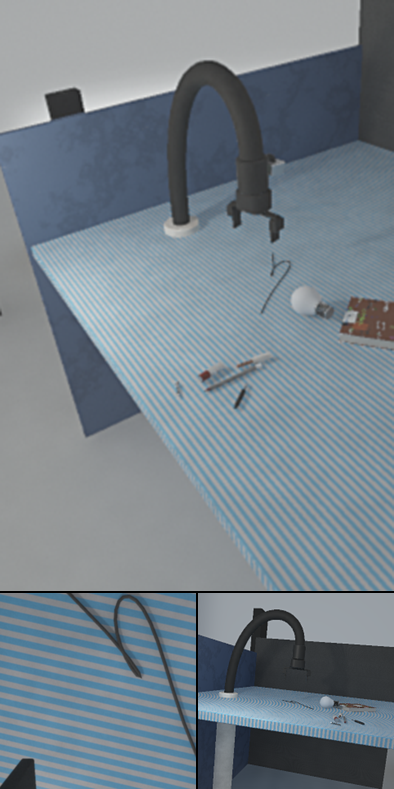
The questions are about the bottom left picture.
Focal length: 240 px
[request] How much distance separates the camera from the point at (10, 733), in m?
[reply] 0.238
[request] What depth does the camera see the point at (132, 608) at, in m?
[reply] 0.204
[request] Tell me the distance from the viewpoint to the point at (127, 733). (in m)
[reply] 0.227
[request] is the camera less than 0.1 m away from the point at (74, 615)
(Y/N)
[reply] N.
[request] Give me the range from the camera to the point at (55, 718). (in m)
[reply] 0.231
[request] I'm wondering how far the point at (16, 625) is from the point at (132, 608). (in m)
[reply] 0.104
